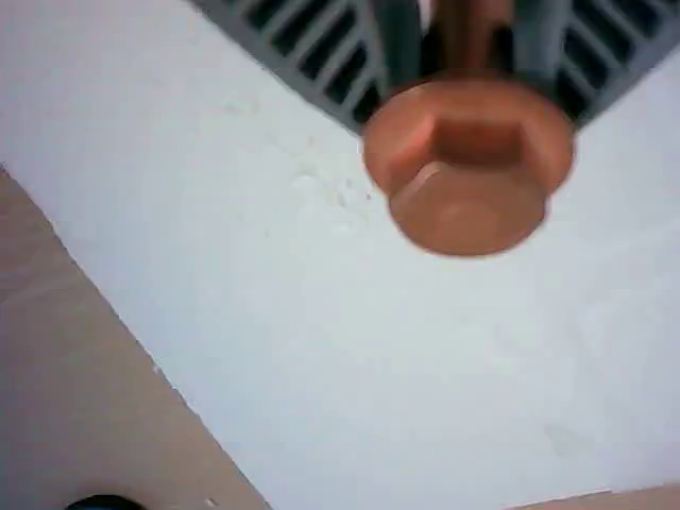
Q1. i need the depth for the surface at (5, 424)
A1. 0.181 metres

